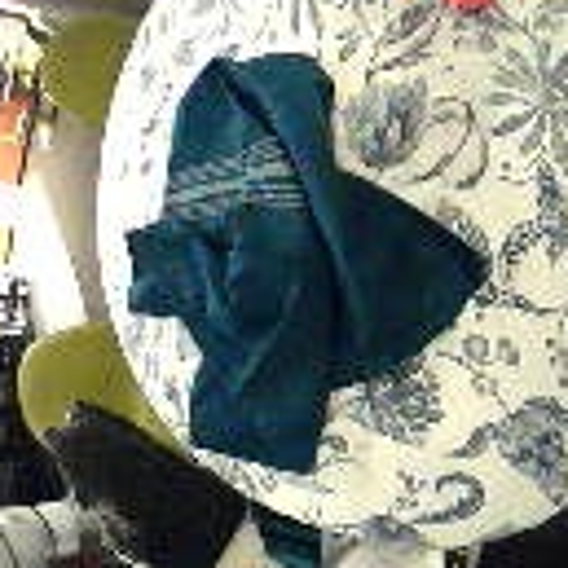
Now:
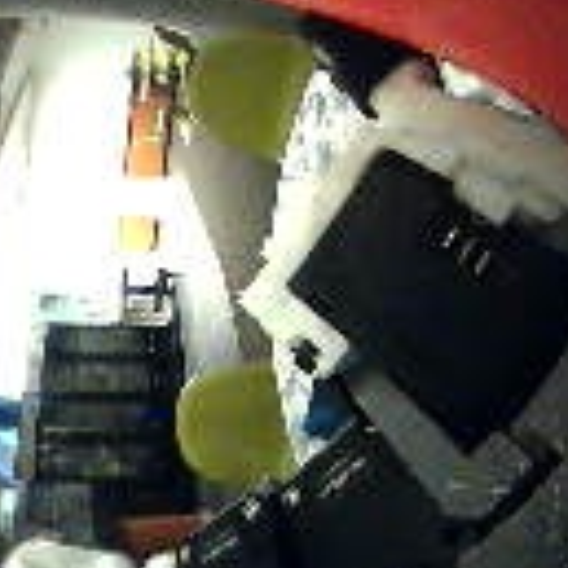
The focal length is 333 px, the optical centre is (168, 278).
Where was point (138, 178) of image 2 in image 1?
out of view
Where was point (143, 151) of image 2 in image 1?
[1, 152]
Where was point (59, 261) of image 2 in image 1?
out of view
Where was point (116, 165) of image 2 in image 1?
out of view
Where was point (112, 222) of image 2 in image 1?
out of view
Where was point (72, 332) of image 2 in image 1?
out of view
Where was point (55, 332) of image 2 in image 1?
out of view
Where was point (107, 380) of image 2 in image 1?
out of view
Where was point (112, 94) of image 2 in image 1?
out of view
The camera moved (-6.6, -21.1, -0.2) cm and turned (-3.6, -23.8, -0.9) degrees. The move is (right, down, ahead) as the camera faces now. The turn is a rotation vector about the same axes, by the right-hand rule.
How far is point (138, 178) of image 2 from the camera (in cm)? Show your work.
Same point in image 1: out of view, so can't triangulate
Depth by eye ~ 507.5 cm
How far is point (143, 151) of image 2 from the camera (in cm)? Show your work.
Same point in image 1: (1, 152)
Lens distortion: too large to triangulate
Depth by eye ~ 496.8 cm
